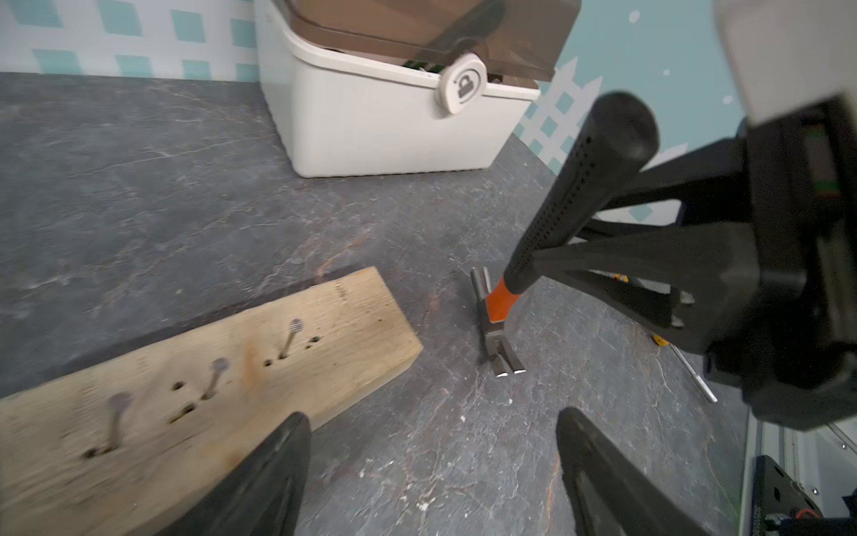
camera to the handle seen at (614, 148) distance pls
(a) 0.012 m
(b) 0.050 m
(c) 0.102 m
(d) 0.025 m
Answer:
c
Up-down offset from the TCP line to the wooden block seen at (120, 492), per the wrist camera?
(a) 0.059 m up
(b) 0.059 m down
Answer:
b
How far should the end effector advance along its axis to be level with the nail seen at (221, 363)?
(a) 0.034 m
(b) 0.017 m
(c) 0.069 m
Answer:
c
lateral delta fingertips to the nail seen at (221, 363)
(a) 0.124 m to the left
(b) 0.124 m to the right
Answer:
a
Sideways and up-down adjustment to point the claw at the handle seen at (614, 148)?
(a) 0.062 m to the left and 0.074 m up
(b) 0.062 m to the right and 0.074 m up
(c) 0.062 m to the left and 0.074 m down
(d) 0.062 m to the right and 0.074 m down
Answer:
b
How far sideways must you move the gripper to be aligned with the wooden block seen at (120, 492)?
(a) 0.140 m to the left
(b) 0.140 m to the right
Answer:
a
